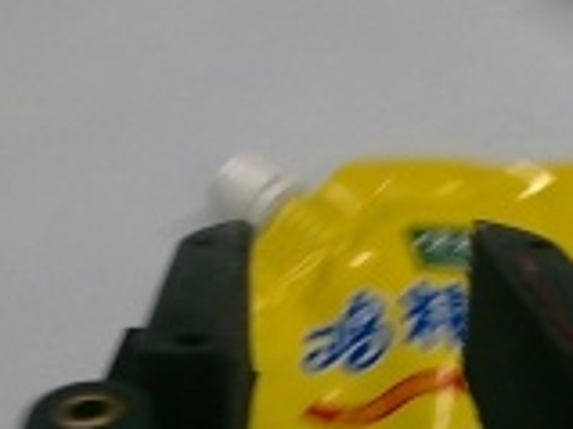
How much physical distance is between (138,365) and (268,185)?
0.165 metres

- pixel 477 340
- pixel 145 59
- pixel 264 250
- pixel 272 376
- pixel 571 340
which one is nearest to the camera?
pixel 571 340

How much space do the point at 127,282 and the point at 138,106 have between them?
8.6cm

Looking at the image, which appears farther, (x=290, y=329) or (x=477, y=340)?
(x=290, y=329)

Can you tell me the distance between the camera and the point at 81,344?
8.46 inches

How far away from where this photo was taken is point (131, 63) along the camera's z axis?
0.313 meters

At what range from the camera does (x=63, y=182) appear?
26.2 centimetres

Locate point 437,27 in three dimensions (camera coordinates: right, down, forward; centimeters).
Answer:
(6.5, -8.0, 33.9)

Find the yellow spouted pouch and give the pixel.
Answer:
(455, 405)

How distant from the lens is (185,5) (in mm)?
346

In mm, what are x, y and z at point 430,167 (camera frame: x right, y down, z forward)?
(45, -15, 246)

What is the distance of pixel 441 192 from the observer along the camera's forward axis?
237 millimetres

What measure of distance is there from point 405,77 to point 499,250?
0.733 feet

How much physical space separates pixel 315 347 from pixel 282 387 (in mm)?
13

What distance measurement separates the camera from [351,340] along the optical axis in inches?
7.62

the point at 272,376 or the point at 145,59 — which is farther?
the point at 145,59

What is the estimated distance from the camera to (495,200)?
239 mm

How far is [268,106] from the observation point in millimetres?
295
